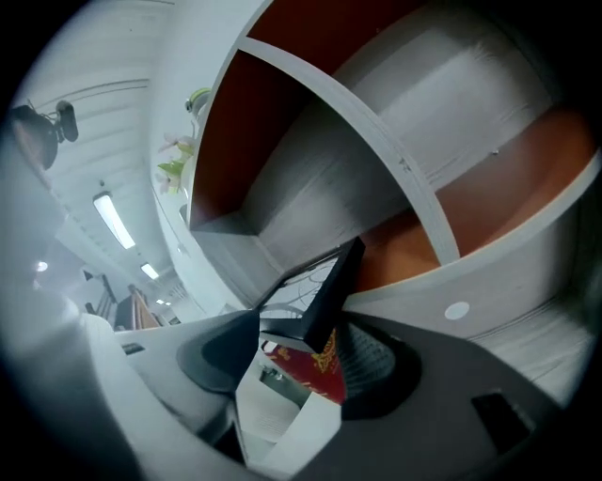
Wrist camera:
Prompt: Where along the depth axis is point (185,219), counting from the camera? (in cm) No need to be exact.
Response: Estimated at 25 centimeters.

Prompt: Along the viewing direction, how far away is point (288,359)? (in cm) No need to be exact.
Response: It's 20 centimeters away.

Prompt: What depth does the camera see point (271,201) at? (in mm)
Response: 276 millimeters from the camera.

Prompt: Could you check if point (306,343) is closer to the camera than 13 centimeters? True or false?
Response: true

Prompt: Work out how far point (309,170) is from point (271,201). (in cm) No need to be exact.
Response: The distance is about 11 centimeters.

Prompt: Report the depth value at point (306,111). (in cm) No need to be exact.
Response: Close to 17 centimeters.

